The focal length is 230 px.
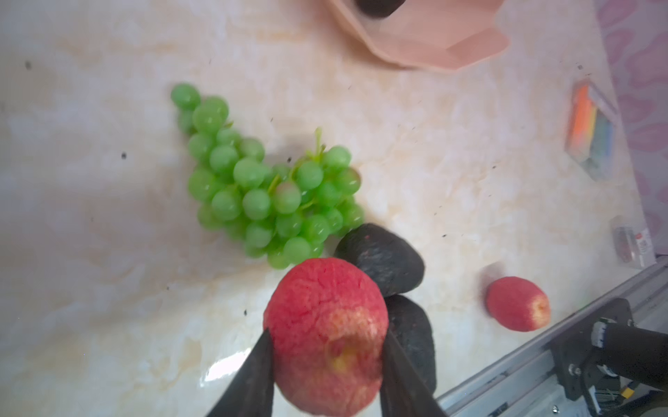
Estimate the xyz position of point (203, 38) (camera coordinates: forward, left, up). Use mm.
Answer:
(194, 102, 132)

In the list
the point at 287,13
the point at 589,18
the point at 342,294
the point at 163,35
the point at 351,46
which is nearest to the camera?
the point at 342,294

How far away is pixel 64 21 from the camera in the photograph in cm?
16.3

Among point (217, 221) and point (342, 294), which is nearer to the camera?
point (342, 294)

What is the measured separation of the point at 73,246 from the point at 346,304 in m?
0.184

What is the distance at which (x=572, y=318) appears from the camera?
0.327 metres

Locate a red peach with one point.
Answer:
(325, 307)

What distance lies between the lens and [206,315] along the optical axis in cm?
17.4

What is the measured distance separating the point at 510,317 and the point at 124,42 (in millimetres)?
415

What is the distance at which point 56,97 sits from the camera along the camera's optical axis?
6.17 inches

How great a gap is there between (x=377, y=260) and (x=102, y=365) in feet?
0.627

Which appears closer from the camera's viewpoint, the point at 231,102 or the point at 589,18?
the point at 231,102

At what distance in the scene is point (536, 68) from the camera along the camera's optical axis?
366mm

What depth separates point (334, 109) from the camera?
0.231 metres

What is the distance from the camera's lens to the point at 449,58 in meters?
0.236

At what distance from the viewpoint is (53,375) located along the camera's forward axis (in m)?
0.142

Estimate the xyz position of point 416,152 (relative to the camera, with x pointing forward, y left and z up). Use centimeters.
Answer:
(26.2, -10.0, 5.8)
